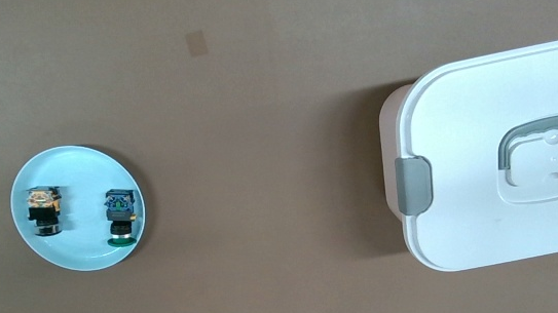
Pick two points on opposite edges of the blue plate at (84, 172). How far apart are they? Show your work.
Actual size ≈ 17.9 cm
Opposite edges: (77, 146), (77, 269)
Size in the image = 269 - 146 = 123 px
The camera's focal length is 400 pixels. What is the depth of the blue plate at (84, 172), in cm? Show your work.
Distance from the camera = focal length × actual size / size in the image = 400 × 17.9 / 123 = 58.2 cm
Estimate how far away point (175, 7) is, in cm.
49.5
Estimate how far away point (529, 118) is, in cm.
39.6
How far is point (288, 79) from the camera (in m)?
0.524
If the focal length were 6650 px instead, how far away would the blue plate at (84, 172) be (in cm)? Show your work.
Distance from the camera = focal length × actual size / size in the image = 6650 × 17.9 / 123 = 967.8 cm
